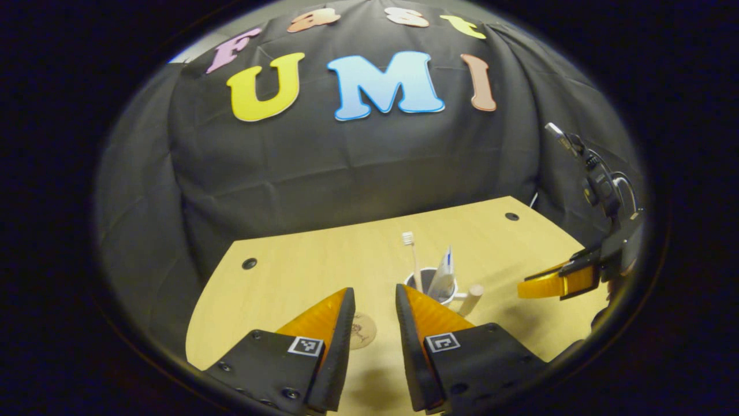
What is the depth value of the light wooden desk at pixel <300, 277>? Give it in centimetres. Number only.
43.6
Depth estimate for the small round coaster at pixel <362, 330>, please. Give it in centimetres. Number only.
28.5
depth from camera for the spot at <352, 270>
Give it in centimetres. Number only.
45.4
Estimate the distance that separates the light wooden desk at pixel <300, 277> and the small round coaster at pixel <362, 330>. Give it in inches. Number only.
9.2
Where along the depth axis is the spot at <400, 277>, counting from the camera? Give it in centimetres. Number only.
42.1
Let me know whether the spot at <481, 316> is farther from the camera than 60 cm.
no
